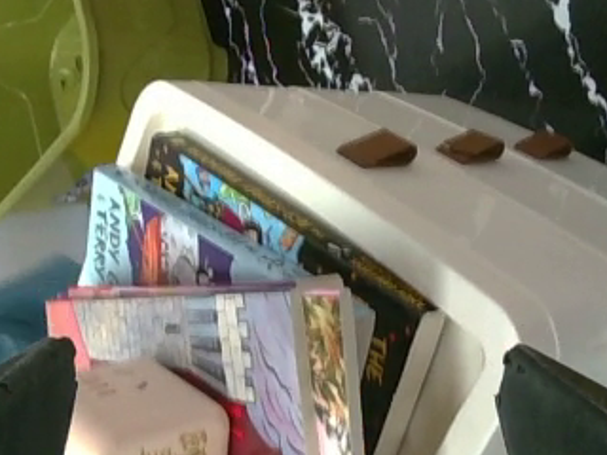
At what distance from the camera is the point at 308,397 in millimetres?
243

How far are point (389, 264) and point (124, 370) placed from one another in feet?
0.366

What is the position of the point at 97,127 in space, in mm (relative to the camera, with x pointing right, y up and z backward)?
(-195, 94, -702)

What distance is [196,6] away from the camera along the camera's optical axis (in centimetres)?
76.5

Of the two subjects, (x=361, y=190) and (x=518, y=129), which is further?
(x=518, y=129)

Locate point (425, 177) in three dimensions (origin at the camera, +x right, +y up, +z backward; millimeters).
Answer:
(59, 24, -361)

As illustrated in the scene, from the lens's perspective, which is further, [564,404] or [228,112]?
[228,112]

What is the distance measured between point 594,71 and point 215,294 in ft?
1.099

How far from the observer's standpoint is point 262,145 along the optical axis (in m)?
0.349

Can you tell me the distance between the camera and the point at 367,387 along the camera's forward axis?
29.6 cm

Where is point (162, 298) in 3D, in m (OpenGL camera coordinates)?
(-0.057, -0.029, -0.300)

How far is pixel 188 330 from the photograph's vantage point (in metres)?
0.287

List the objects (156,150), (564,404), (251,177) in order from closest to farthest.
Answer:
1. (564,404)
2. (251,177)
3. (156,150)

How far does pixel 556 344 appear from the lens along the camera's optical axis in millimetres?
266

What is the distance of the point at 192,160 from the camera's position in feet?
1.235

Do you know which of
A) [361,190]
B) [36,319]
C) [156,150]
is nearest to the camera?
[361,190]

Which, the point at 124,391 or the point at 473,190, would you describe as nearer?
the point at 124,391

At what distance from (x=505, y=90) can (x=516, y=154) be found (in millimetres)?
105

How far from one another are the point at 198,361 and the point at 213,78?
20.47 inches

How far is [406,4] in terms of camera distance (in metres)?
0.599

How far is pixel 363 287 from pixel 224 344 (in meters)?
0.061

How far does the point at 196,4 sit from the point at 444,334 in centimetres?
58.2

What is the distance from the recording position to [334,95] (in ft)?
1.570
